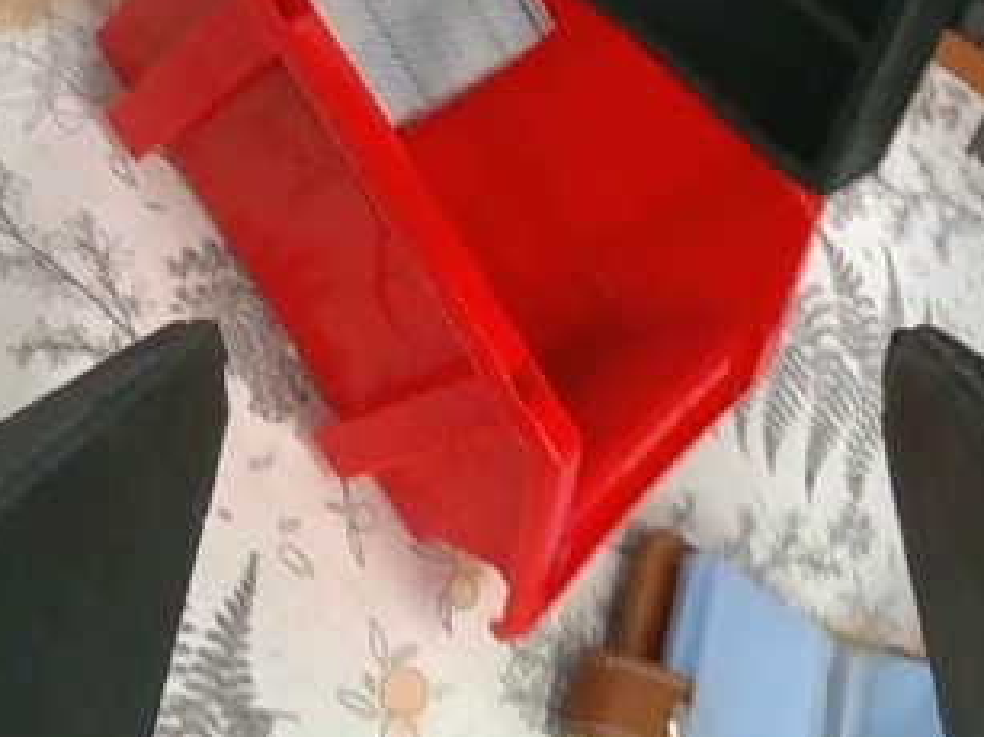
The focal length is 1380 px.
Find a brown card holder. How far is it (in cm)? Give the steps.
Location: (623, 706)
Edges: (567, 731), (679, 736)
Span in pixels = √((679 − 567)² + (736 − 731)²) = 112 px
Real span ≈ 2.8 cm
Distance from the camera = focal length × real span / span in pixels = 1380 × 2.8 / 112 = 34.5 cm
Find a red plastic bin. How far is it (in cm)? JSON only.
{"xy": [498, 402], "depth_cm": 27.5}
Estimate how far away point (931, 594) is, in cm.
13.0
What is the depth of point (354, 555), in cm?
32.6
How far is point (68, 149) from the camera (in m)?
0.31
